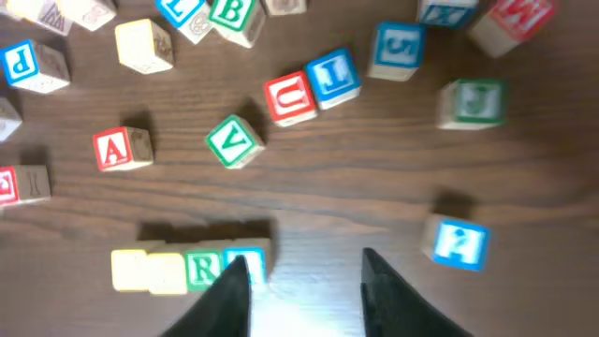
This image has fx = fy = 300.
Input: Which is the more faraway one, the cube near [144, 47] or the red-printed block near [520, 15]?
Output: cube
